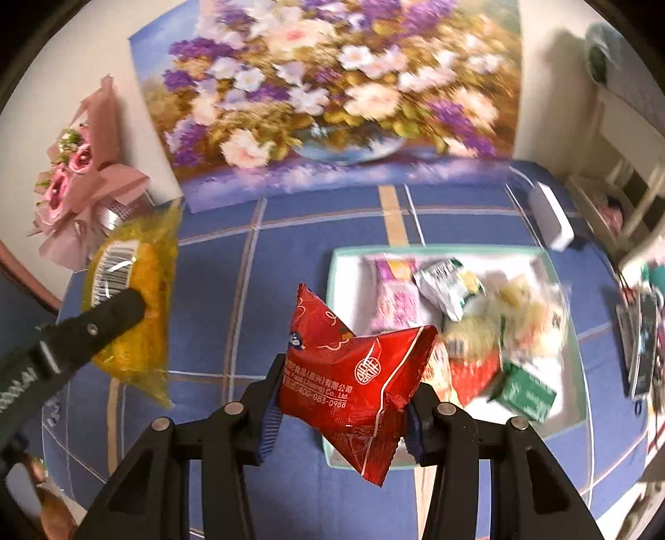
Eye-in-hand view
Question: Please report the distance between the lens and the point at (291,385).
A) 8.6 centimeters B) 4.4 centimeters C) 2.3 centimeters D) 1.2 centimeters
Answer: A) 8.6 centimeters

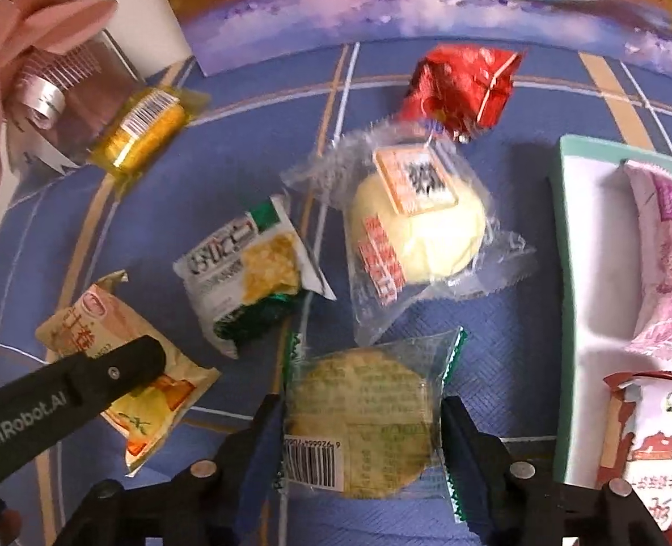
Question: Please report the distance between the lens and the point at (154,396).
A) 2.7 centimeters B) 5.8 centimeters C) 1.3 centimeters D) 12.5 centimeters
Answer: D) 12.5 centimeters

